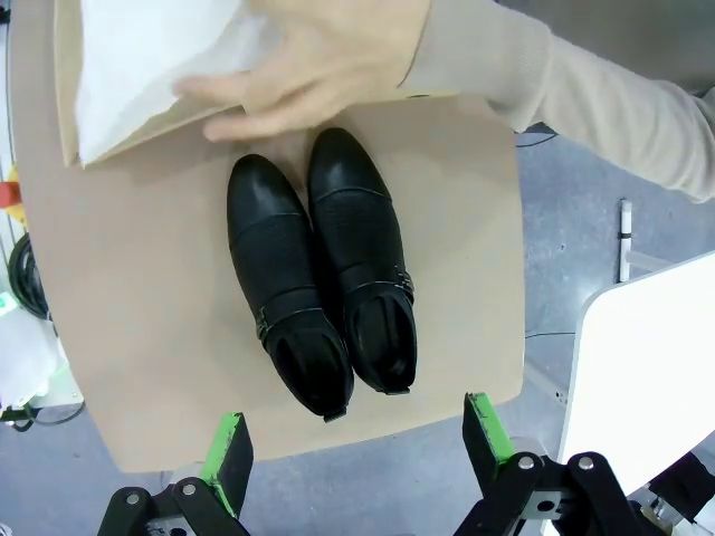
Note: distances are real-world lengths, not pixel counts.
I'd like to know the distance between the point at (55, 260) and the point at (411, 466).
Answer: approximately 1646 mm
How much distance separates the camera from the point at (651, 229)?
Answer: approximately 1532 mm
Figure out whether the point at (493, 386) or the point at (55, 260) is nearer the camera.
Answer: the point at (55, 260)
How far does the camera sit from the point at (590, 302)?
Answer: approximately 526 mm
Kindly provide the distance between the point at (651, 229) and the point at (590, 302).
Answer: approximately 1474 mm
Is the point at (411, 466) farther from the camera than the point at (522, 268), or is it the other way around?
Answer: the point at (411, 466)
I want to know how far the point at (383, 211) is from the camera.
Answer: approximately 394 mm
